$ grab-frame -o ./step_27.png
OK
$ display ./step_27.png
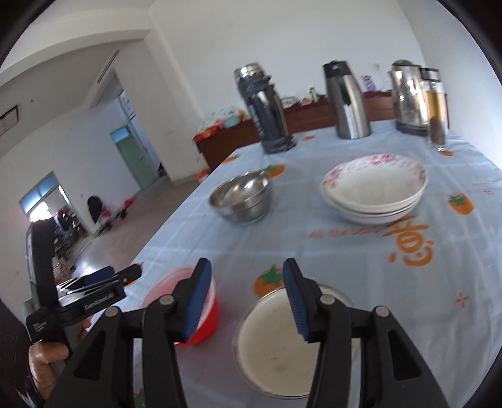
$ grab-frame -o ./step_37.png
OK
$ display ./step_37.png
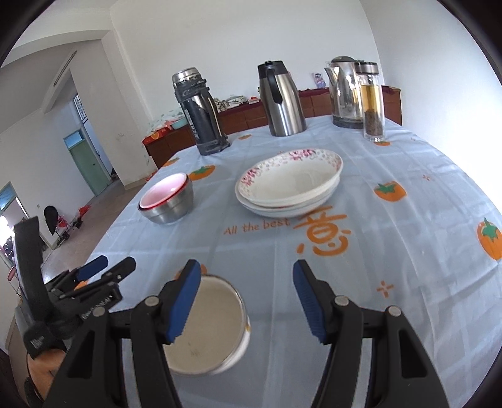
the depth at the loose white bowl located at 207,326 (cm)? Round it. 18
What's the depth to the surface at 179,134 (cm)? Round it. 238
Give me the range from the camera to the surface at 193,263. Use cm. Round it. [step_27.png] 33
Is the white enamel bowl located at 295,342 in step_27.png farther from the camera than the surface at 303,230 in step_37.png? No.
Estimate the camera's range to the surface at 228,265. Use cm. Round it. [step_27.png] 29
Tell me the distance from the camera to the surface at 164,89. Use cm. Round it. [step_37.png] 232
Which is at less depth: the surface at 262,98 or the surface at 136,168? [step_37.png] surface at 262,98
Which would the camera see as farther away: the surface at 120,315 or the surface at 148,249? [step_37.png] surface at 148,249
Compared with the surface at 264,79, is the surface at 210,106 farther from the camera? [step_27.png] Yes.
